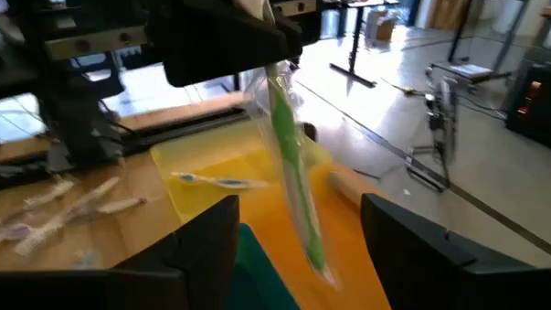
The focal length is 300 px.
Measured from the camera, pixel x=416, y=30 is 493.2 cm away.
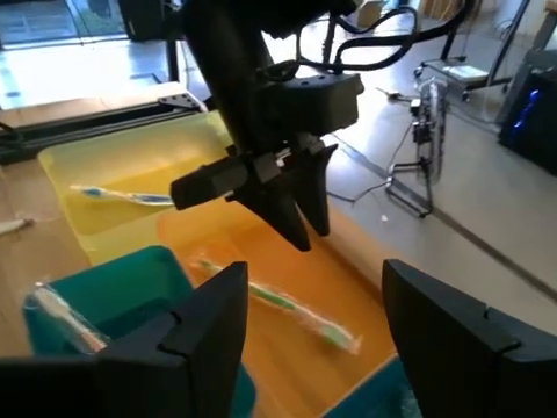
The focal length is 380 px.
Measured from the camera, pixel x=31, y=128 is 60.2 cm away.
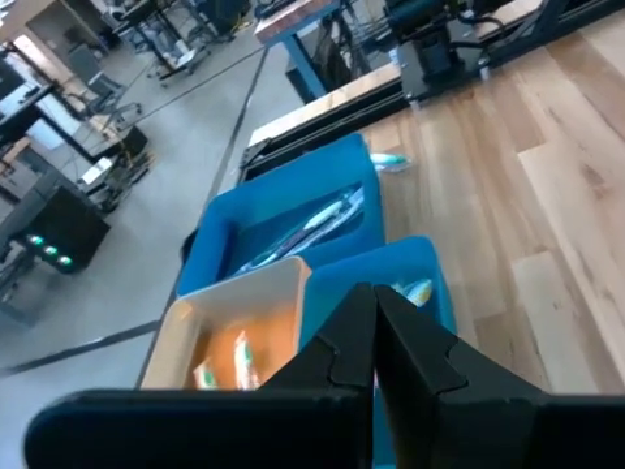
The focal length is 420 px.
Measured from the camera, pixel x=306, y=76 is 170.6 cm away.
